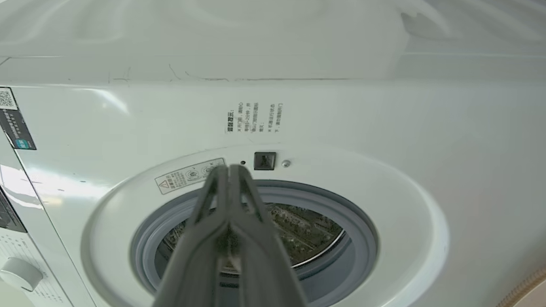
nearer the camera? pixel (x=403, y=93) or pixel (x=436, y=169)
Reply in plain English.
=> Pixel (x=403, y=93) is nearer.
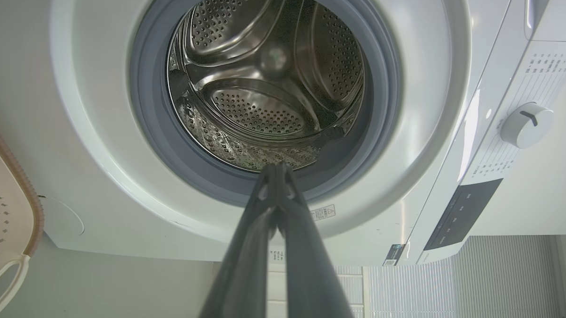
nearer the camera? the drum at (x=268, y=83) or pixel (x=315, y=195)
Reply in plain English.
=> Pixel (x=315, y=195) is nearer.
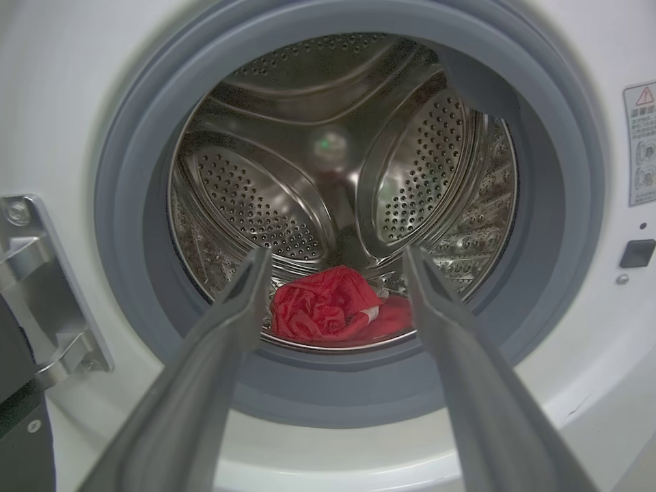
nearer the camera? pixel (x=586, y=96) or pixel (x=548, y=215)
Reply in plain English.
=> Pixel (x=586, y=96) is nearer.
